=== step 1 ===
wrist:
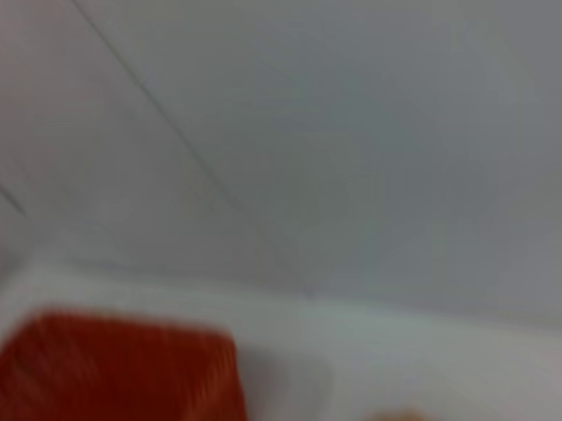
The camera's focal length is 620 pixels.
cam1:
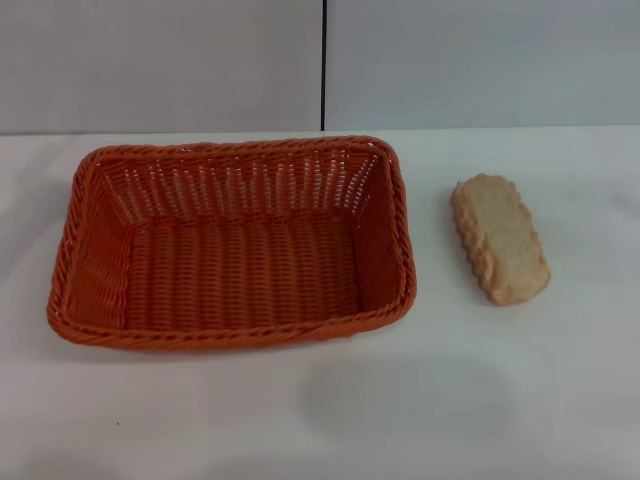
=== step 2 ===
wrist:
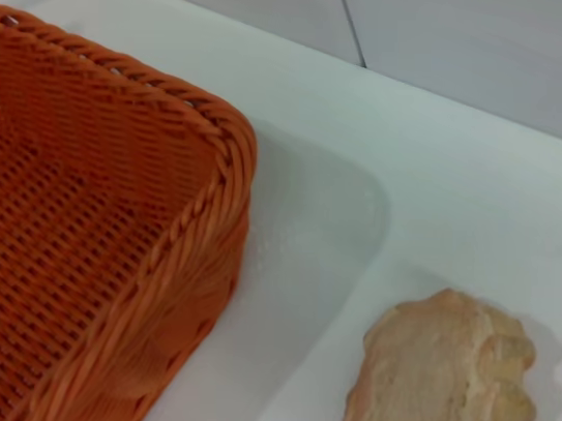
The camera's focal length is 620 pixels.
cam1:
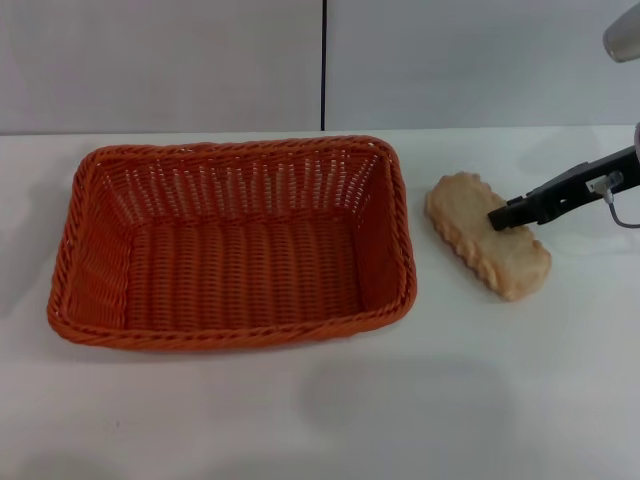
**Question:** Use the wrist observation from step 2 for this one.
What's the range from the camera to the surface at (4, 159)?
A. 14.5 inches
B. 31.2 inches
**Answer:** A

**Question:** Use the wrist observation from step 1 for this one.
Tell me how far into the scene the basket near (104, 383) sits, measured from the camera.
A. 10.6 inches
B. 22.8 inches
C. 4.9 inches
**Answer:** B

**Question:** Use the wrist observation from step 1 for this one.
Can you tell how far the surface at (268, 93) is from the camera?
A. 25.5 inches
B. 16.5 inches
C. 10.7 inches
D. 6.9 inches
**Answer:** B

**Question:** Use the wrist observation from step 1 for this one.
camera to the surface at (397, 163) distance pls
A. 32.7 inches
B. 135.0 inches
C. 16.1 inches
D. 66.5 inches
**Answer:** C

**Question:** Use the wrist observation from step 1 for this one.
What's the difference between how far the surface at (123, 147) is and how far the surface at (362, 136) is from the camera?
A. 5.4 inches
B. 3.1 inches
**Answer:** A

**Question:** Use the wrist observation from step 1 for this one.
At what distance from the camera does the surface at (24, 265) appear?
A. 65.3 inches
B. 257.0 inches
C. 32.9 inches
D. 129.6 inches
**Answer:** C

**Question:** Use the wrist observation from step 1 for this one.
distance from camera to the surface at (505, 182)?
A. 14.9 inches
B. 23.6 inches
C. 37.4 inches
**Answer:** A

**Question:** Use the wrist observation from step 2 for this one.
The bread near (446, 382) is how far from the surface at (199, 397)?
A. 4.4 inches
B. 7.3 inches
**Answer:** A

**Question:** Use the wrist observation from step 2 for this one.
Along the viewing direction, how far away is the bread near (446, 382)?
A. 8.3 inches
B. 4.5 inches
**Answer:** A

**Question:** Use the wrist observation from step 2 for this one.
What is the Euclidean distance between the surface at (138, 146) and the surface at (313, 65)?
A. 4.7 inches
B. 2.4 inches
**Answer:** A

